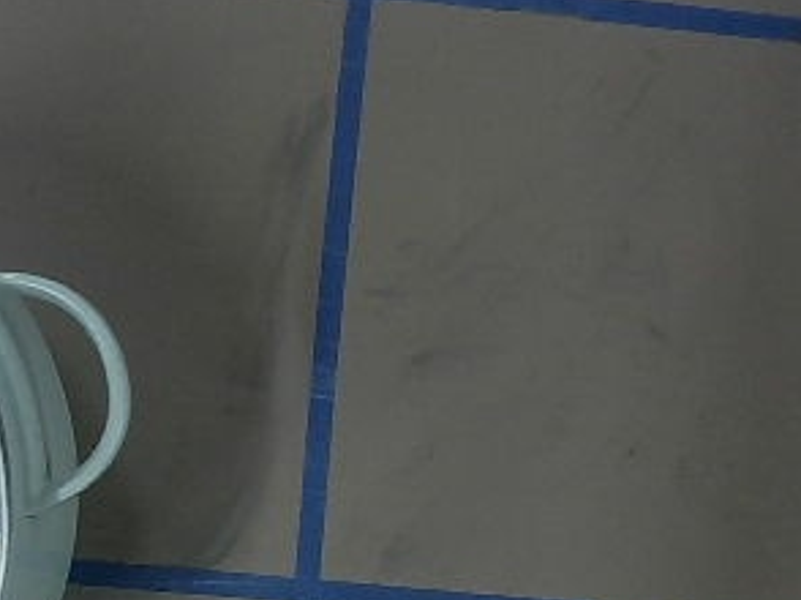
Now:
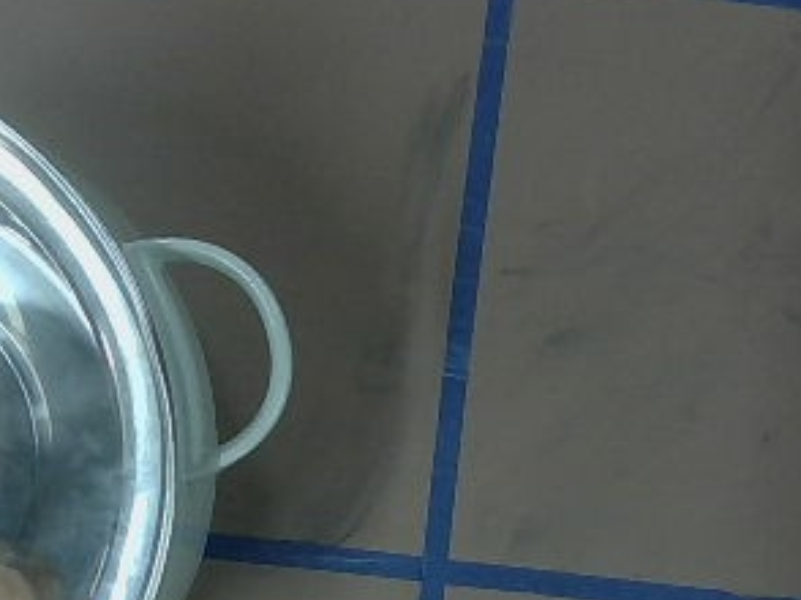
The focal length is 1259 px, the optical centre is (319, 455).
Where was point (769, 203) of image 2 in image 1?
[628, 218]
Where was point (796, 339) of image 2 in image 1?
[658, 353]
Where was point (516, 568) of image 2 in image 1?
[387, 587]
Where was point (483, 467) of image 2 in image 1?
[352, 487]
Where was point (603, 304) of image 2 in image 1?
[467, 322]
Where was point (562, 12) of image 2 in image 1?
[419, 32]
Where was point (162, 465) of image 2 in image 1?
out of view
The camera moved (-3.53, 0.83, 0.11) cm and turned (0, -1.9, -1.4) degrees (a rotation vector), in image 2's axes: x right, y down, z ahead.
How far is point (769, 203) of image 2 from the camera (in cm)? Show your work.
Match in image 1: (628, 218)
Lens distortion: small
Corrected for the turn = (628, 218) rotated by (0, 1.9, 1.4) degrees = (678, 224)
Disparity in x = 678 − 769 = -91 px
Pixels from centre = 678 − 319 = 359 px
Depth = (focal length × move right − pixels from centre × move ahead) ÷ disparity = (1259 × (-3.53) − 359 × 0.11) ÷ (-91) = (-4444.27 − 39.49) ÷ (-91) = -4483.76 ÷ (-91) = 49.3 cm
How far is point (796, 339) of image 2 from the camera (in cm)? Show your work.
Match in image 1: (658, 353)
Lens distortion: small
Corrected for the turn = (658, 353) rotated by (0, 1.9, 1.4) degrees = (706, 361)
Disparity in x = 706 − 796 = -90 px
Pixels from centre = 706 − 319 = 387 px
Depth = (focal length × move right − pixels from centre × move ahead) ÷ disparity = (1259 × (-3.53) − 387 × 0.11) ÷ (-90) = (-4444.27 − 42.57) ÷ (-90) = -4486.84 ÷ (-90) = 49.9 cm
